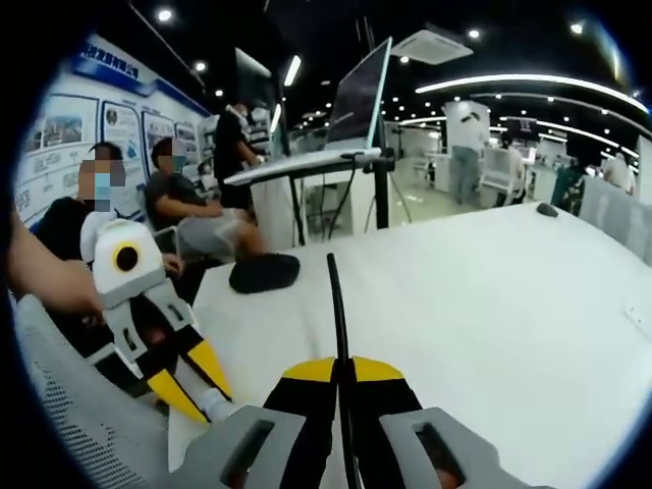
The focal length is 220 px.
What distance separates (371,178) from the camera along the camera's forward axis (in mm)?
1757

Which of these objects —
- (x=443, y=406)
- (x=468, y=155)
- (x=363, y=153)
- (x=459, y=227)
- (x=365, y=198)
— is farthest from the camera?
(x=468, y=155)

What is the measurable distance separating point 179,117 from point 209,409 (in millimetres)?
3705

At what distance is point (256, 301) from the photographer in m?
0.248

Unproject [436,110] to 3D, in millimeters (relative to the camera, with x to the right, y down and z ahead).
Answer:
(2394, -3360, 3852)

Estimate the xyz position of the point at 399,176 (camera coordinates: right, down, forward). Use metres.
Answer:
(1.524, -1.791, 4.682)

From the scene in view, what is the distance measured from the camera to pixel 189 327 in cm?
13.8

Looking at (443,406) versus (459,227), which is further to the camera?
(459,227)

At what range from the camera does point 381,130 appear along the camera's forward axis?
0.464m

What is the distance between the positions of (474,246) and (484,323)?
187 millimetres

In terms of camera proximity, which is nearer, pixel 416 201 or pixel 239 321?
pixel 239 321

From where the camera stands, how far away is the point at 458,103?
10.070 feet

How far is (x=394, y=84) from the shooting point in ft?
11.925

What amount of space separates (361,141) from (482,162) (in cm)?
309.8

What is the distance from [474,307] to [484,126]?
4.491 m

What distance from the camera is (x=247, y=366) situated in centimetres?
16.3

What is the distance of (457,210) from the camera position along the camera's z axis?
2826 mm

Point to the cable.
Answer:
[335, 300]
